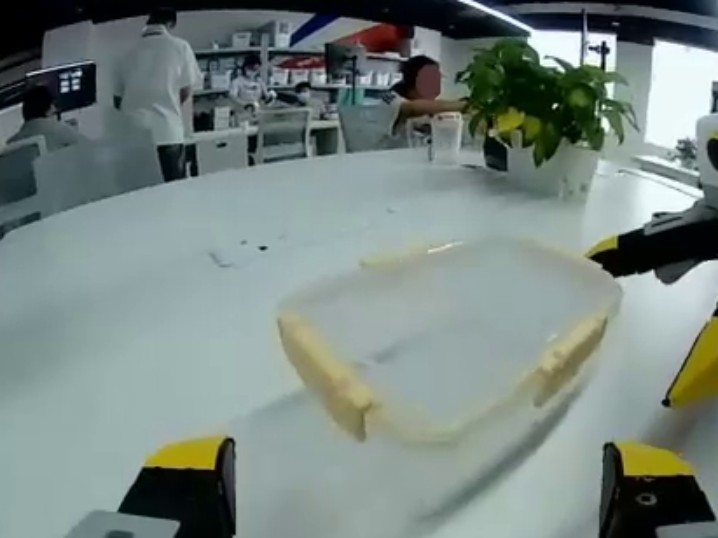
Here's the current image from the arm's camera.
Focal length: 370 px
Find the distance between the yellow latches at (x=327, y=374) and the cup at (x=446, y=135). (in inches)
I get 36.1 in.
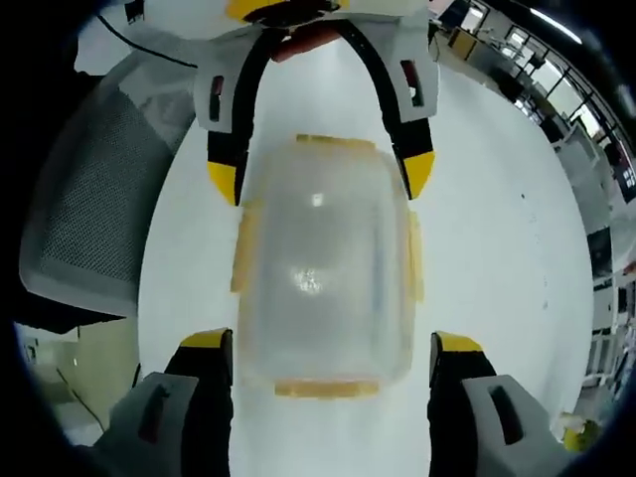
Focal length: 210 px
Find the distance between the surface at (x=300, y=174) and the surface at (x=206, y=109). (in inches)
I get 5.7 in.
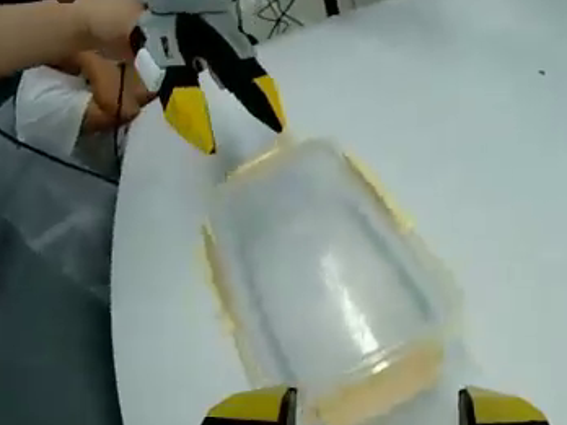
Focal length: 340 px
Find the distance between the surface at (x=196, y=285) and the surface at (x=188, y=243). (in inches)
I get 2.2 in.
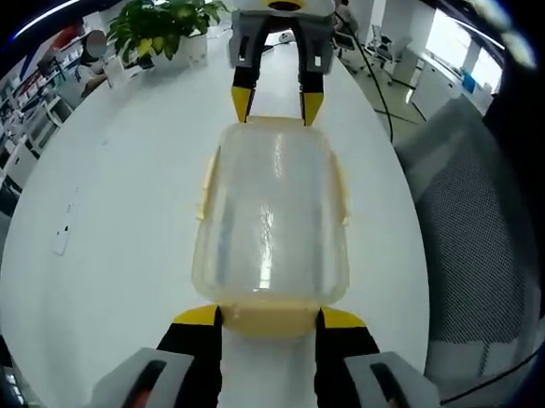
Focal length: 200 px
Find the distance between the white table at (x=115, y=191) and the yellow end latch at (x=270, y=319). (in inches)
I get 12.2 in.
